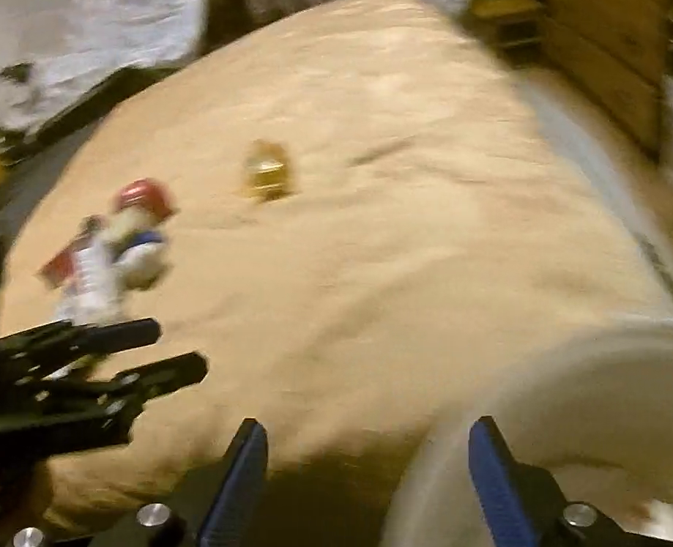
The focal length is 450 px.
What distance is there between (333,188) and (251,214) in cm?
9.8

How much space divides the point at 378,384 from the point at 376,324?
0.045 meters

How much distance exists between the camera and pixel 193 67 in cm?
135.8

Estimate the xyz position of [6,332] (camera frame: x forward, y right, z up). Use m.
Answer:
(0.607, -0.563, -0.086)

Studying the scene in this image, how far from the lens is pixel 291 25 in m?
1.211

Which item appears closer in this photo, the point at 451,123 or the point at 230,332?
the point at 230,332

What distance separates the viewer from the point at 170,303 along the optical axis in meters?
0.444

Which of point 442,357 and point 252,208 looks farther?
point 252,208

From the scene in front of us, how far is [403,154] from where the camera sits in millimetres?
454

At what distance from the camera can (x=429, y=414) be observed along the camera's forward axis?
268 mm

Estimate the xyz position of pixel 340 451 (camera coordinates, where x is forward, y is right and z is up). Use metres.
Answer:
(0.286, 0.002, -0.119)

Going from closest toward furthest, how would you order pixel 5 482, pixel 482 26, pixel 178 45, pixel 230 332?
1. pixel 5 482
2. pixel 230 332
3. pixel 482 26
4. pixel 178 45

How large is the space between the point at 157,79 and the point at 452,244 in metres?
2.048

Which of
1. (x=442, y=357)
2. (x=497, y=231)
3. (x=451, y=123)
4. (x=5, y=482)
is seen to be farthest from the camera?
(x=451, y=123)

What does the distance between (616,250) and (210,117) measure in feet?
2.555

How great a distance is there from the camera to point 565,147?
4.036 feet

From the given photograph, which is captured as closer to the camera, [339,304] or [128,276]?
[339,304]

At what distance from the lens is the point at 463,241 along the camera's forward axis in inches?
13.20

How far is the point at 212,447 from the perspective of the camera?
31.3 cm

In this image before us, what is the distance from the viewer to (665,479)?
0.802 feet

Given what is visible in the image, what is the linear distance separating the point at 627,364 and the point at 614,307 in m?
0.060

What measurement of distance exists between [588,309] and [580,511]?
9.06 inches

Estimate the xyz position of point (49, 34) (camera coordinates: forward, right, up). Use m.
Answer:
(1.945, -1.692, 1.413)
